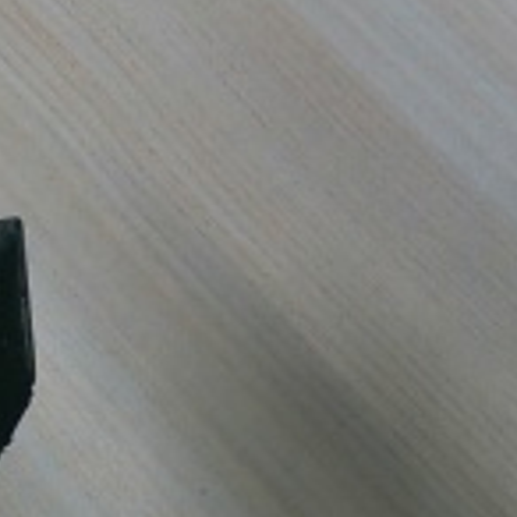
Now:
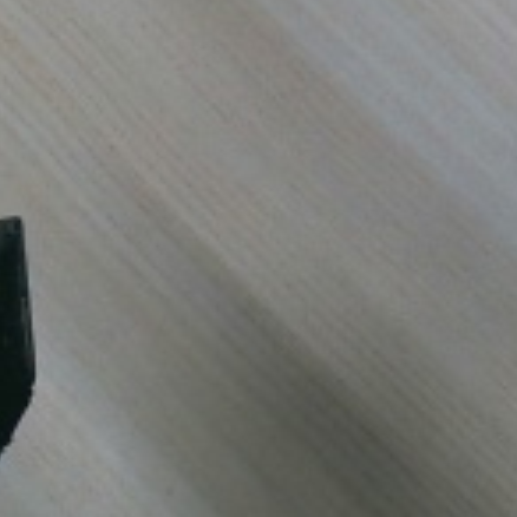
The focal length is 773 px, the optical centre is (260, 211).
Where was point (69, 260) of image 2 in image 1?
[108, 261]
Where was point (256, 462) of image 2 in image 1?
[289, 464]
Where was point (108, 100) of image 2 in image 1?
[149, 105]
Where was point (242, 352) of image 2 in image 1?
[277, 355]
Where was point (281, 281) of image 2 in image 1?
[316, 286]
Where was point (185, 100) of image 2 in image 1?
[225, 106]
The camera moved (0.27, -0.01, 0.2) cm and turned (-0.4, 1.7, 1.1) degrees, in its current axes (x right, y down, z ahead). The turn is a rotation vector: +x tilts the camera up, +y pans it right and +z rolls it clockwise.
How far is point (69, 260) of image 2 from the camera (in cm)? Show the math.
Match in image 1: (108, 261)
Lens distortion: small
Without the rotation = (108, 261) rotated by (0.4, -1.7, -1.1) degrees = (85, 259)
Parallax in x = 85 - 69 = 16 px
Pixels from centre = 85 - 260 = -175 px
Depth = (focal length * move right - pixels from centre * move ahead) / parallax = (773 * 0.27 - (-175) * 0.2) / 16 = (208.71 - (-35)) / 16 = 243.71 / 16 = 15.2 cm
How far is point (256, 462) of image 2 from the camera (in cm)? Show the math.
Match in image 1: (289, 464)
Lens distortion: small
Without the rotation = (289, 464) rotated by (0.4, -1.7, -1.1) degrees = (271, 457)
Parallax in x = 271 - 256 = 15 px
Pixels from centre = 271 - 260 = 11 px
Depth = (focal length * move right - pixels from centre * move ahead) / parallax = (773 * 0.27 - 11 * 0.2) / 15 = (208.71 - 2.2) / 15 = 206.51 / 15 = 13.8 cm
